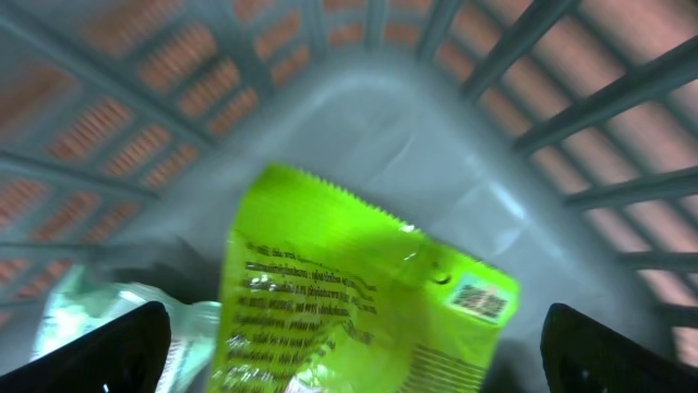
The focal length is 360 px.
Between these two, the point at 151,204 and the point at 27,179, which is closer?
the point at 27,179

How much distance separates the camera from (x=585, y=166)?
0.449ft

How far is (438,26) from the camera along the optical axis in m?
0.14

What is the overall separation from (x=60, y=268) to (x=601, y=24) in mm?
217

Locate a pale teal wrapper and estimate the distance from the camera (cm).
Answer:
[98, 306], 14.6 cm

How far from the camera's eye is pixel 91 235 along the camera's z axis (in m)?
0.15

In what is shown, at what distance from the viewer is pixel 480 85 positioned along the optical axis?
15.0 cm

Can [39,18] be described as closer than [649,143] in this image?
Yes

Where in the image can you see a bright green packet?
[360, 295]

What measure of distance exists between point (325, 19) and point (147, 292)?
13.9cm

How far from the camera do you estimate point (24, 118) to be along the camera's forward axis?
0.310ft

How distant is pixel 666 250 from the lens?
134 millimetres

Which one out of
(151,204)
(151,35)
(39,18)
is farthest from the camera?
(151,204)

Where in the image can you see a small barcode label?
[481, 297]

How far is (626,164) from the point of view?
0.12m

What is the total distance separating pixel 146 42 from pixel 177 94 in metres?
0.03

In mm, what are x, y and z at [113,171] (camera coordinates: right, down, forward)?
(-90, -10, 134)

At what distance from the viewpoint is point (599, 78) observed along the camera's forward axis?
0.11 meters

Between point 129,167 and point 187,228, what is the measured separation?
0.157 feet

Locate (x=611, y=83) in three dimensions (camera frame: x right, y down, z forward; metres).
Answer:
(0.078, -0.034, 0.104)
